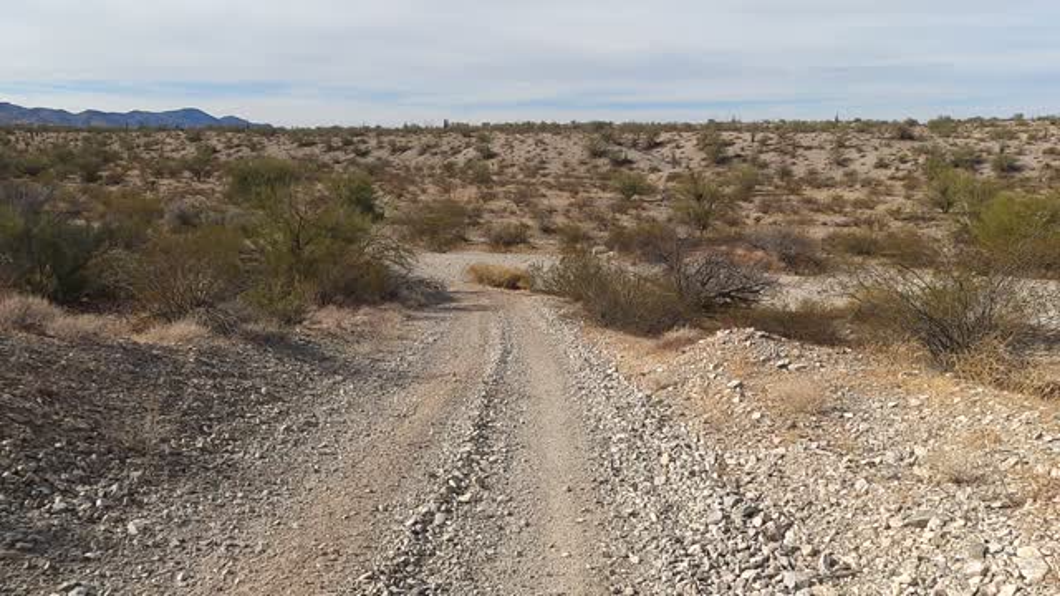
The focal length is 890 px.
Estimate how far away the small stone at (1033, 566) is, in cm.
571.5
